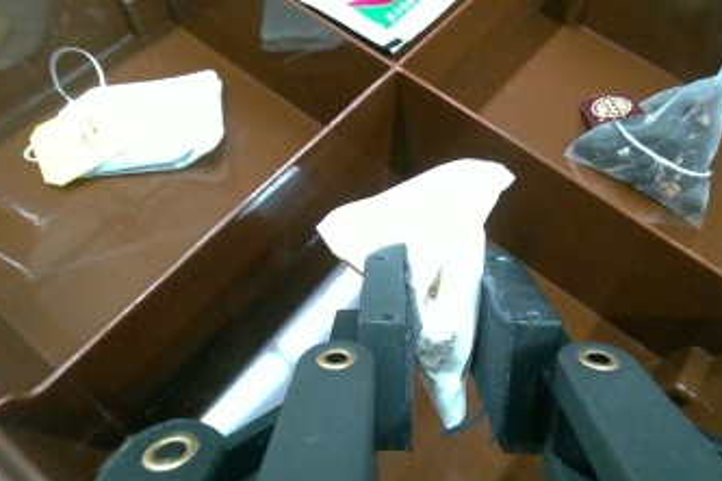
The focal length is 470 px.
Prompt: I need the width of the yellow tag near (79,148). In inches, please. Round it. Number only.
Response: 1

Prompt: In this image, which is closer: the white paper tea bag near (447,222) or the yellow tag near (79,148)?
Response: white paper tea bag

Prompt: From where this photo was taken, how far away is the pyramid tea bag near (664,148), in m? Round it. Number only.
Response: 0.17

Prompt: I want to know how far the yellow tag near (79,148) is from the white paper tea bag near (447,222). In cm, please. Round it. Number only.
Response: 14

